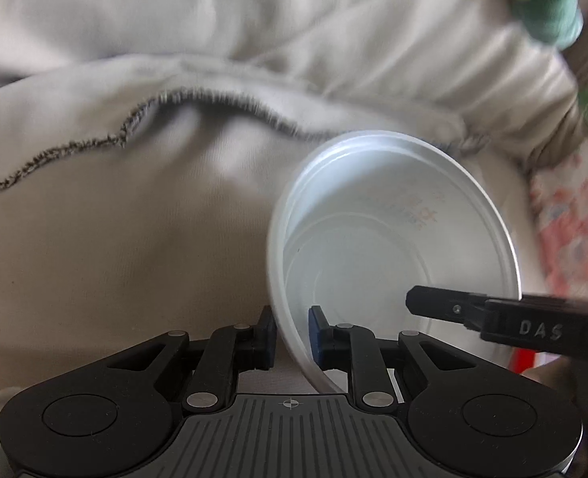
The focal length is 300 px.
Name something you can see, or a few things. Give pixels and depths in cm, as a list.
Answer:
- white plastic bowl [392,249]: 18.1 cm
- dark stitched hem [89,144]: 18.0 cm

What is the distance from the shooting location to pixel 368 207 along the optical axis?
0.175 meters

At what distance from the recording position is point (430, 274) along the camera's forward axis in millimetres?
175

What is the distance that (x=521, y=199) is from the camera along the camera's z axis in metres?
0.412

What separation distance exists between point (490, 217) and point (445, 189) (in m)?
0.032

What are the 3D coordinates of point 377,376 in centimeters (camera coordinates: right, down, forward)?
(2.2, 3.5, 6.9)

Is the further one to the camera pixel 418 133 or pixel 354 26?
pixel 418 133

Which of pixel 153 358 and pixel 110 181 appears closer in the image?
pixel 153 358

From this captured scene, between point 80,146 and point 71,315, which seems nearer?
point 71,315

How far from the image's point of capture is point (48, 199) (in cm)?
15.7

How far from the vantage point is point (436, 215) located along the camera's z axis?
163mm

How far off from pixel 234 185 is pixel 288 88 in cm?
14.1

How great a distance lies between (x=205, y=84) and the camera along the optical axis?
0.201 m

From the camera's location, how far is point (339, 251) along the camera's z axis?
174 millimetres

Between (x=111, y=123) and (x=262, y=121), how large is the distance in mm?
130

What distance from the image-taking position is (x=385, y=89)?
351 mm

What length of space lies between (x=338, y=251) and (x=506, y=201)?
370mm

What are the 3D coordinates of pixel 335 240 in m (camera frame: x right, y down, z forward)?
(0.024, 0.001, 0.174)
